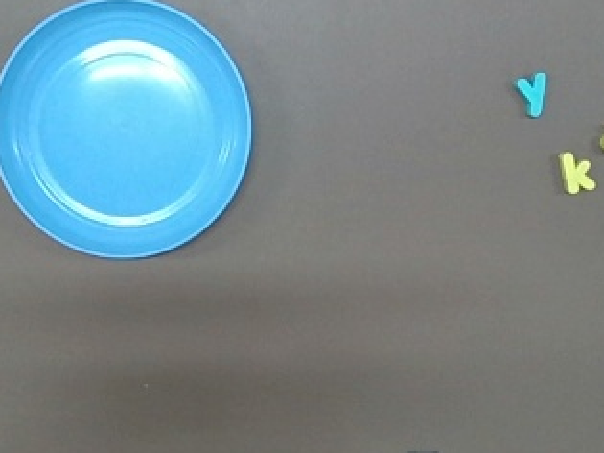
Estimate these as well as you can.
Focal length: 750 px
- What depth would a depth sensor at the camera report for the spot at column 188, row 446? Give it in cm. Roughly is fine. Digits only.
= 62
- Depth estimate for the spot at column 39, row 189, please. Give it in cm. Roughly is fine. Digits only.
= 56
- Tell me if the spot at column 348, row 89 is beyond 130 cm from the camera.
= No
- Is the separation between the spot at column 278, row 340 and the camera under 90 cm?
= Yes
